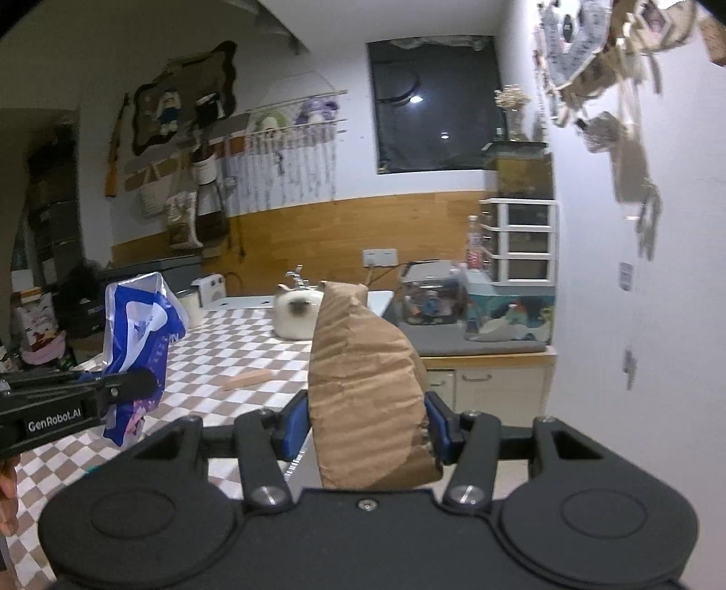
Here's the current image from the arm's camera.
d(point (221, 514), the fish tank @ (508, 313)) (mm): 1159
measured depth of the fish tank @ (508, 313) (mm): 1094
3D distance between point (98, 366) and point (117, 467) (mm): 860
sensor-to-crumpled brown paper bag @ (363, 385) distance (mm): 119
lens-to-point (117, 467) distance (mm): 53
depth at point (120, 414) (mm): 156
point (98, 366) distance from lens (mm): 637
